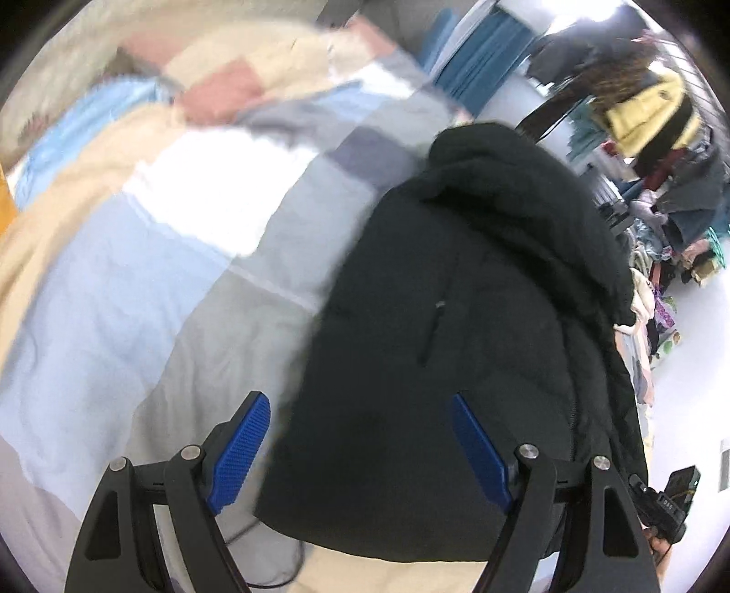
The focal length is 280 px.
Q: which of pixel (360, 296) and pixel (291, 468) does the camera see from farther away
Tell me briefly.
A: Pixel (360, 296) is further.
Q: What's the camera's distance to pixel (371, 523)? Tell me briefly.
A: Around 12.6cm.
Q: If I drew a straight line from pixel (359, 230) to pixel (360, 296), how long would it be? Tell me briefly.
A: Looks like 9.3cm.
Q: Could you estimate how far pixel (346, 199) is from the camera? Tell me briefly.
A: 27.2cm.
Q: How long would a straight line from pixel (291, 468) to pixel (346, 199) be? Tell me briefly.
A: They're about 24.7cm apart.
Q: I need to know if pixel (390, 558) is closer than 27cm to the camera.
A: Yes
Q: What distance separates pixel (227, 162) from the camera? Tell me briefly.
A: About 23.2cm from the camera.
